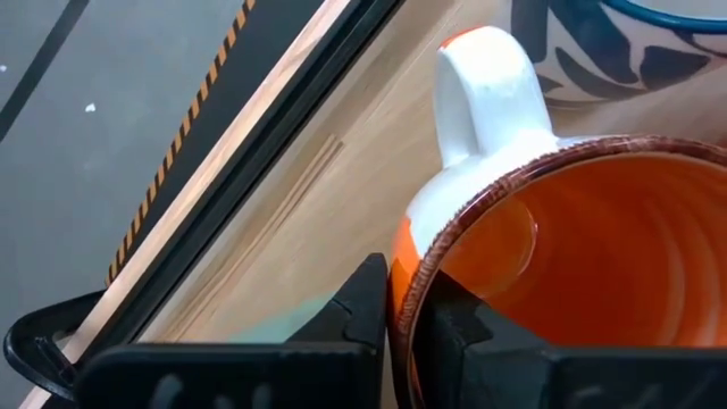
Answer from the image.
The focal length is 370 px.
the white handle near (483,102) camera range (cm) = 9
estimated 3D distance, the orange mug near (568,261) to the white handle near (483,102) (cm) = 7
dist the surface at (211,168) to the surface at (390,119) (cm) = 13
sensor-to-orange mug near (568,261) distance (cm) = 12
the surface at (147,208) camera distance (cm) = 120
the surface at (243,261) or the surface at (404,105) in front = surface at (404,105)
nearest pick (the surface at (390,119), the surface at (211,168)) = surface at (390,119)
